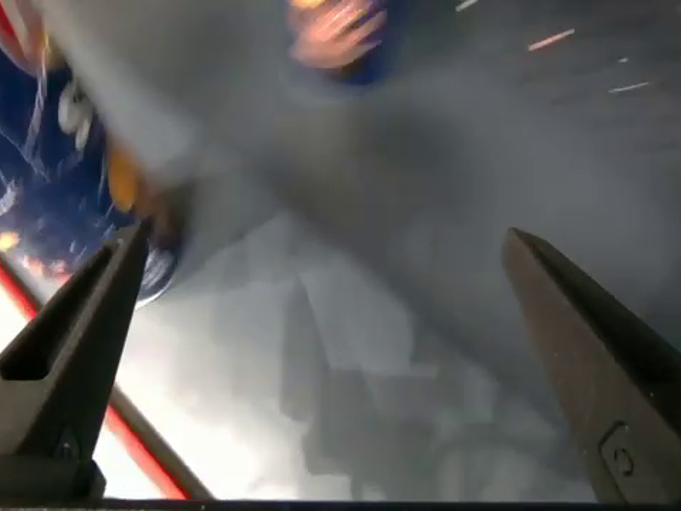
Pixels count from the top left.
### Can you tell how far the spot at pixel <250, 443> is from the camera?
Around 22.8 centimeters.

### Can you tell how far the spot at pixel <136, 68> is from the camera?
Around 31.2 centimeters.

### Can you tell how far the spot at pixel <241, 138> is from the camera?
Around 30.1 centimeters.

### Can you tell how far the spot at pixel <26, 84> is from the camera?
Around 14.7 centimeters.

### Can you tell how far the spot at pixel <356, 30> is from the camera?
Around 26.4 centimeters.

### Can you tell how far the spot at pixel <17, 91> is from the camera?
Around 14.6 centimeters.

